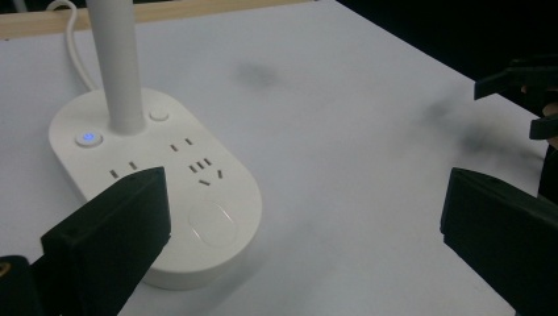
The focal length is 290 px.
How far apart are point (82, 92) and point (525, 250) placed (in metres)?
0.323

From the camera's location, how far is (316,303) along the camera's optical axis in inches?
7.80

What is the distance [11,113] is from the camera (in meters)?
0.231

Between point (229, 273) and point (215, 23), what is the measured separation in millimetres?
365

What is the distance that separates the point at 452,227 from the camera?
0.273ft

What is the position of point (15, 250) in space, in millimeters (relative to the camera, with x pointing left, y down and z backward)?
(158, 55, -170)

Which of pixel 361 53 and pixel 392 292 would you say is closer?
pixel 392 292

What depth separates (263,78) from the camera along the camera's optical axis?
36.1cm

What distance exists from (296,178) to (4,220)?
21.0cm

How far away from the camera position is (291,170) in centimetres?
27.2

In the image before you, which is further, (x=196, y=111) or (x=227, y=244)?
(x=196, y=111)

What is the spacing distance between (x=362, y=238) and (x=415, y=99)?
0.281 m

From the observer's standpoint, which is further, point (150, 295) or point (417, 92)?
point (417, 92)

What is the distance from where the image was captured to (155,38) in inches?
13.98

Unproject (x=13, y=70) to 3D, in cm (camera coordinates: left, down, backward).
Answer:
(24.4, -8.1, -26.2)

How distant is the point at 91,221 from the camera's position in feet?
0.199

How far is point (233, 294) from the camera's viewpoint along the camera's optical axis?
0.188m
